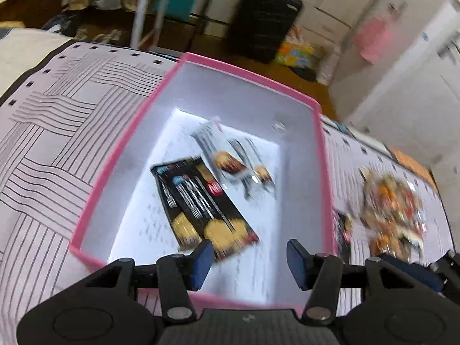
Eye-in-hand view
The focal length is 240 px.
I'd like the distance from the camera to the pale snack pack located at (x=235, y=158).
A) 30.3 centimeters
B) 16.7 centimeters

A) 30.3 centimeters

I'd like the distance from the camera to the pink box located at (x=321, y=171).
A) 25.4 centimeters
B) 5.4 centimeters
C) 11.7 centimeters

A) 25.4 centimeters

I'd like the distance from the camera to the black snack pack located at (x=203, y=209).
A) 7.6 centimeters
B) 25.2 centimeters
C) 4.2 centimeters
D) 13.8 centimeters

B) 25.2 centimeters

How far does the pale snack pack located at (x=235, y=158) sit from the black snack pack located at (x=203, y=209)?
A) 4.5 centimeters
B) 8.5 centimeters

B) 8.5 centimeters

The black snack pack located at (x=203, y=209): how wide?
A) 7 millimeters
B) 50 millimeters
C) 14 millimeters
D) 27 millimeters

B) 50 millimeters

